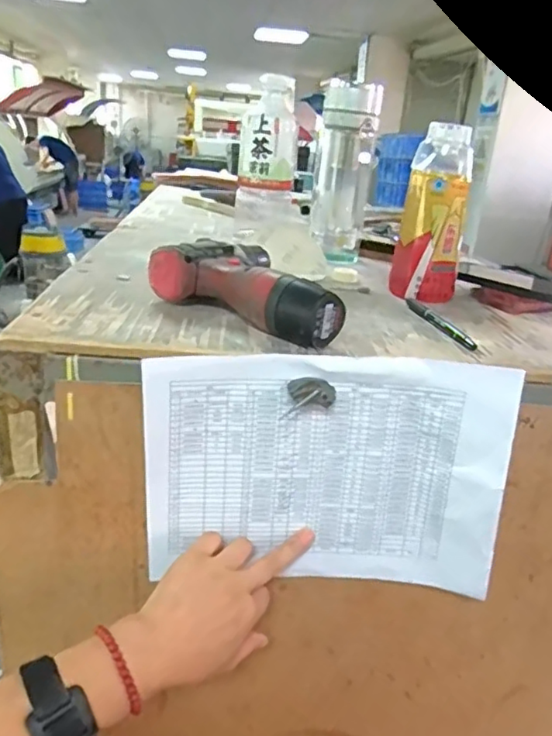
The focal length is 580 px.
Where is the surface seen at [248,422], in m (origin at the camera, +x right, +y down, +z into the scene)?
(-0.022, 0.044, 0.471)

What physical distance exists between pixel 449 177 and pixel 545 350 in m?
0.214

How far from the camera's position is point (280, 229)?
2.475ft

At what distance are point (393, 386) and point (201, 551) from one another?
20.4cm

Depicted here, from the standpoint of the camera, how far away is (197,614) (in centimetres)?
43.3

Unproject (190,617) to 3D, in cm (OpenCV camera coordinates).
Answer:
(-6.3, 18.4, 43.0)

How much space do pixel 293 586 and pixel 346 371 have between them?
212 millimetres

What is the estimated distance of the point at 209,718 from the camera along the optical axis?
57.9 centimetres

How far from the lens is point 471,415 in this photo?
0.465 m

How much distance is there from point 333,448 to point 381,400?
5.6 centimetres

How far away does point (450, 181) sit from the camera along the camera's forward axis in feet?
2.028

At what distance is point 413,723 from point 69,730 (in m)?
0.399

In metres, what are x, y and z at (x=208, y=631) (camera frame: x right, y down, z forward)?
(-0.050, 0.194, 0.429)

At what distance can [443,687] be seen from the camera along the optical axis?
0.594m

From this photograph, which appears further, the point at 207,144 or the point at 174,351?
the point at 207,144

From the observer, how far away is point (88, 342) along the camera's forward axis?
44.5cm

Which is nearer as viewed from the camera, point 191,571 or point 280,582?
point 191,571

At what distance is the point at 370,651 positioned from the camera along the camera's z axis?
1.881ft

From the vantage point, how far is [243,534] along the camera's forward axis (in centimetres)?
50.2

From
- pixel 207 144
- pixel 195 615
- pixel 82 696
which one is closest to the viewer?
pixel 82 696

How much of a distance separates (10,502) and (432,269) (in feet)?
1.558

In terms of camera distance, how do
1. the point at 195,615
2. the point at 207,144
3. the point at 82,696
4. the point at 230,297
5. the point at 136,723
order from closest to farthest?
1. the point at 82,696
2. the point at 195,615
3. the point at 230,297
4. the point at 136,723
5. the point at 207,144

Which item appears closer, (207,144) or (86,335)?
(86,335)
